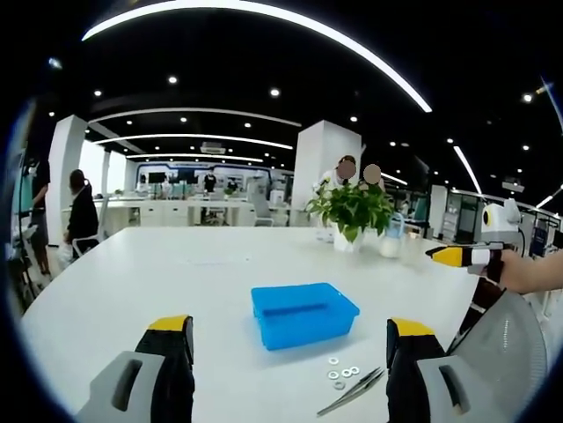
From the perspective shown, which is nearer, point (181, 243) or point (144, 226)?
point (181, 243)

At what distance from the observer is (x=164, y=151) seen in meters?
4.27

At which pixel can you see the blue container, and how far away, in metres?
[303,312], 0.353 metres

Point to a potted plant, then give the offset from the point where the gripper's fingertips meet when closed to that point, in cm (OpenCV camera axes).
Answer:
(352, 207), offset (23.6, -14.4, 58.2)

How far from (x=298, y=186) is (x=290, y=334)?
3.45 meters

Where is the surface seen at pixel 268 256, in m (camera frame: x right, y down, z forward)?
(-0.083, 0.098, 0.678)

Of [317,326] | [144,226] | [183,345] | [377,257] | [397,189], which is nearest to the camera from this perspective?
[183,345]

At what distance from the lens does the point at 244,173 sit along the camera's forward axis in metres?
5.00

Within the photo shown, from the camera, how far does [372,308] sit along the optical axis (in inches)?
14.75

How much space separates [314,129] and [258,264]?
126.60 inches

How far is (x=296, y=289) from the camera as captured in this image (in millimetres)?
359

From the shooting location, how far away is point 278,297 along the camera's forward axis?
0.35 meters

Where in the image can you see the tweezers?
(352, 391)

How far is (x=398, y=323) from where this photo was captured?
0.08m

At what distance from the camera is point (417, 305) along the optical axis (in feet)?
1.23

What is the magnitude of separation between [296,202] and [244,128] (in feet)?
7.59

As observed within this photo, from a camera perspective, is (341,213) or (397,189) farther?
(397,189)

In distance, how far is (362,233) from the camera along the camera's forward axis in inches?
29.45

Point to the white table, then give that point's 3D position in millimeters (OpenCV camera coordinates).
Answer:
(159, 282), at (-333, 134, 369)

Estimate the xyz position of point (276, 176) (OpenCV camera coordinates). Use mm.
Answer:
(-418, -1505, 5150)

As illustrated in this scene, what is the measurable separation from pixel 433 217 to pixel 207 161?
6648 mm
